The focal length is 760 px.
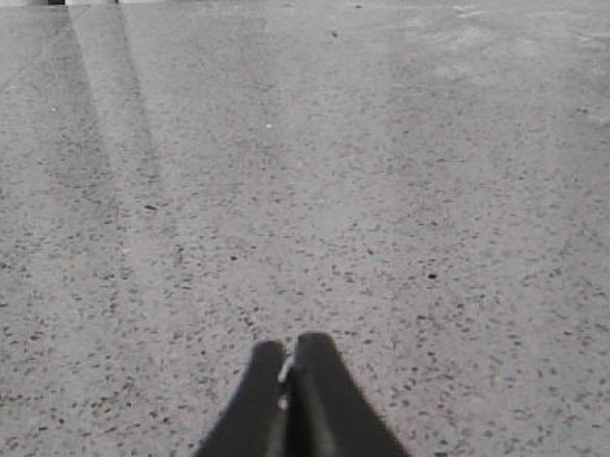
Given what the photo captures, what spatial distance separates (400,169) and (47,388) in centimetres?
18.6

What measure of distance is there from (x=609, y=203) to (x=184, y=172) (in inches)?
7.36

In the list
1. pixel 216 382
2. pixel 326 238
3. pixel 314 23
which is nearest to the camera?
pixel 216 382

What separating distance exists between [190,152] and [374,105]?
109 millimetres

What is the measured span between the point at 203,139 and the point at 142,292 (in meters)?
0.135

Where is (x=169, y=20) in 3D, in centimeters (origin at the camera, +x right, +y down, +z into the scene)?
(-10.7, -16.3, 58.8)

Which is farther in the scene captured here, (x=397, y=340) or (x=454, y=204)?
(x=454, y=204)

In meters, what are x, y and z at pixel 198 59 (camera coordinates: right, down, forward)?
(-0.071, -0.113, 0.503)

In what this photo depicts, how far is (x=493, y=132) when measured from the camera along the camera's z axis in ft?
1.258

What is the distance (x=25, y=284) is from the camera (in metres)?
0.282

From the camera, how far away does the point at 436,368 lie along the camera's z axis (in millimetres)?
235

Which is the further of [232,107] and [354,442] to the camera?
[232,107]

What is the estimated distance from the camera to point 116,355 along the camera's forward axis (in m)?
0.245

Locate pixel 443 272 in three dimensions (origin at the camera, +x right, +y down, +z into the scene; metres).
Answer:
(0.050, 0.016, 0.278)

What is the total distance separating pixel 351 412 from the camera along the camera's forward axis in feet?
0.299

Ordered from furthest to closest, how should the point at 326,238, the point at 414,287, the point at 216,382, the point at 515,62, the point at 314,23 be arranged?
the point at 314,23, the point at 515,62, the point at 326,238, the point at 414,287, the point at 216,382

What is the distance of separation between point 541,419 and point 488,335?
3.7 cm

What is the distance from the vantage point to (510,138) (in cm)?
37.5

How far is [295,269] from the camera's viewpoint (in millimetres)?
283

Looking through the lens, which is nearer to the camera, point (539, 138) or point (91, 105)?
point (539, 138)

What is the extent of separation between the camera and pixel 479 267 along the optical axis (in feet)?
0.918

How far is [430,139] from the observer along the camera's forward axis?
0.379 meters

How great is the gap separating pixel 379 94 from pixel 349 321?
0.211 meters
